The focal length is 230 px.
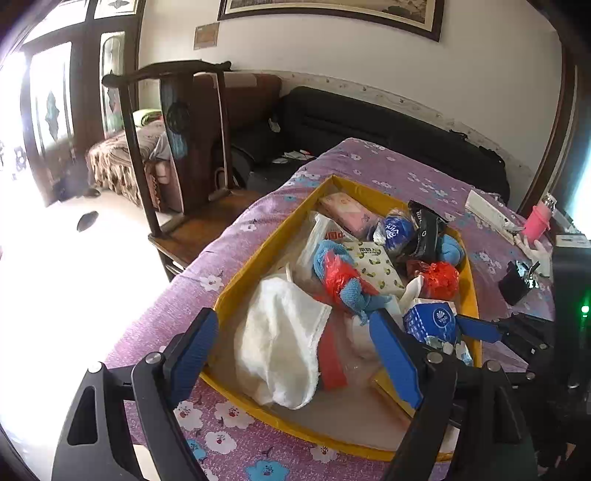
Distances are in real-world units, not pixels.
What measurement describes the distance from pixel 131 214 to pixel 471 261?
1.913 metres

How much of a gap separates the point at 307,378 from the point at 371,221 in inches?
8.86

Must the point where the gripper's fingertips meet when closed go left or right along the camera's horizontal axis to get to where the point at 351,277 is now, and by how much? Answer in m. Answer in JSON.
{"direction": "right", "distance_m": 0.046}

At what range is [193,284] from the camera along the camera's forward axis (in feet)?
0.661

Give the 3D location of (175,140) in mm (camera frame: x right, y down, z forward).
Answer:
(-363, -332, 569)

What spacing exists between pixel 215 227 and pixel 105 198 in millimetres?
1715

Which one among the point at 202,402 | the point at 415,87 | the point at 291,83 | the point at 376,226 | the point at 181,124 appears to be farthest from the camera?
the point at 291,83

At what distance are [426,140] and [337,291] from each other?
62.99 inches

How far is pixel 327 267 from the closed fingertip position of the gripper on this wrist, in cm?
6.7

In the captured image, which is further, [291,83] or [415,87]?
[291,83]

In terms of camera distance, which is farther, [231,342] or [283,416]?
[231,342]

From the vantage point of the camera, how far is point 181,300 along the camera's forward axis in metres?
0.185

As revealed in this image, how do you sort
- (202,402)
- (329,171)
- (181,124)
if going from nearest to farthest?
(202,402), (329,171), (181,124)

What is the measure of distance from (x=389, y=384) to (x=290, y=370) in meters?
0.083

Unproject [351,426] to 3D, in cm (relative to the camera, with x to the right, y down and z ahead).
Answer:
(4.3, 13.3, 12.8)

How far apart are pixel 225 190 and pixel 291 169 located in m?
0.509

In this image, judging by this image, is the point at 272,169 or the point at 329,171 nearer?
the point at 329,171

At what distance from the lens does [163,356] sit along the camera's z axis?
0.070m

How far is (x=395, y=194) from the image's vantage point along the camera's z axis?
0.434m

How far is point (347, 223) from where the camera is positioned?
285 mm

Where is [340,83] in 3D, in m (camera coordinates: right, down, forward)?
(0.355, -1.288, 1.399)

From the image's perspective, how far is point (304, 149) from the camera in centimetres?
150.2

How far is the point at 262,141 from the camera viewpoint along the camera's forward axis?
4.247 ft

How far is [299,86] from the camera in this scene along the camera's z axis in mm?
1515

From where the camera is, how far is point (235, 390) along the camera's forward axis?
0.131m

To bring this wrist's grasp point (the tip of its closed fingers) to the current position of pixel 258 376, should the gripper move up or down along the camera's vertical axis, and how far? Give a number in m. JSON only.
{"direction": "down", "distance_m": 0.044}

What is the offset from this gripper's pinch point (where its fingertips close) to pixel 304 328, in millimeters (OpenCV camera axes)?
(7, 15, 6)
